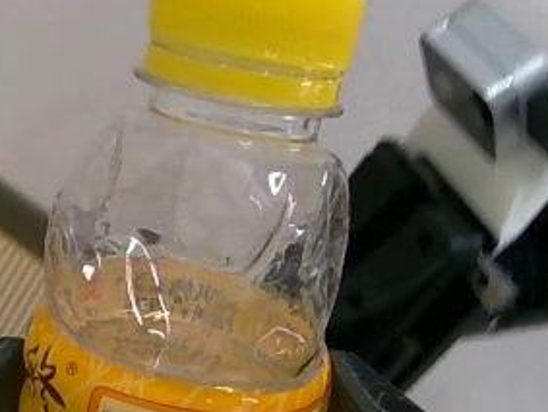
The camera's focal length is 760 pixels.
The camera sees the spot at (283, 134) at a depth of 11.7 centimeters.
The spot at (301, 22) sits 10.7 centimeters from the camera.
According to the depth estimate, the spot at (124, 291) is 11.7 centimeters from the camera.
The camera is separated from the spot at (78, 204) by 12.6 centimeters.
